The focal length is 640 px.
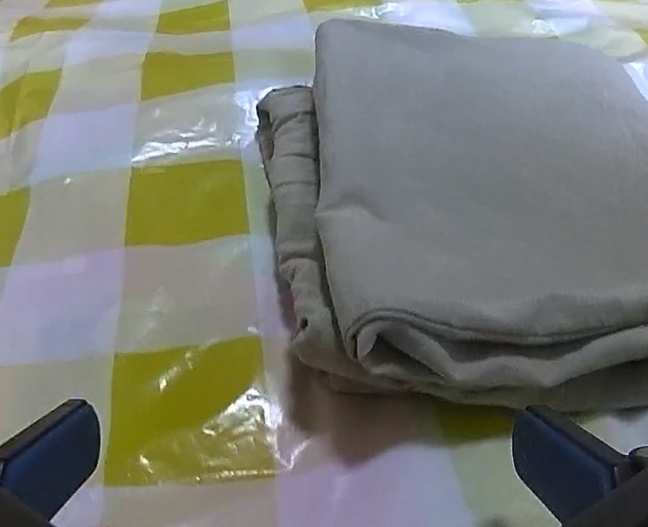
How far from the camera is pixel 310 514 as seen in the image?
16.9cm

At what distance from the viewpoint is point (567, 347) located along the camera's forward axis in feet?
0.562

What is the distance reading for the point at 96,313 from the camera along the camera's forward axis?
23.6 cm

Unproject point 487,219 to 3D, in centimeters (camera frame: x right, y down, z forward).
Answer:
(5.3, -1.4, 20.4)

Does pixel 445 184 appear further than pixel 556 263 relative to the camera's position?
Yes

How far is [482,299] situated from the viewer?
174 mm

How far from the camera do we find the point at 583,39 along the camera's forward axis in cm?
39.8

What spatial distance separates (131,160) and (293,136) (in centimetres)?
8.5

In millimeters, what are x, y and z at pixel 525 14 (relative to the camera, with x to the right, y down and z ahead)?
(149, -182, 432)

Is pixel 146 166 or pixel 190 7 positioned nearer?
pixel 146 166

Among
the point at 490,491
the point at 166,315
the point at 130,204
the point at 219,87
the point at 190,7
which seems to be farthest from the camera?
the point at 190,7

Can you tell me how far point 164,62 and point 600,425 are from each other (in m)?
0.317

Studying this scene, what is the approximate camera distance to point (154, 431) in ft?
0.649

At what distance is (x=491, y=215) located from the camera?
20.5cm

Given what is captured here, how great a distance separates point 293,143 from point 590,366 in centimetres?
16.4

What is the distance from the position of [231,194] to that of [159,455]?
13.1 cm

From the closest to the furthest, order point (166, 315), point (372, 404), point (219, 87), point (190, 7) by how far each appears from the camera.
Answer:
point (372, 404), point (166, 315), point (219, 87), point (190, 7)

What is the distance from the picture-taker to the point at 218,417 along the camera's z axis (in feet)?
0.655

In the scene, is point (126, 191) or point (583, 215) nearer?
point (583, 215)

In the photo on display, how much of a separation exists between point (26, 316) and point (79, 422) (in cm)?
12.9

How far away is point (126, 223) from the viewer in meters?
0.273

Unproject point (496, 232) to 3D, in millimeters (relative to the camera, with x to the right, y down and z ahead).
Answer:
(55, -10, 199)

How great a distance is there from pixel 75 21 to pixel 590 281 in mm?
428
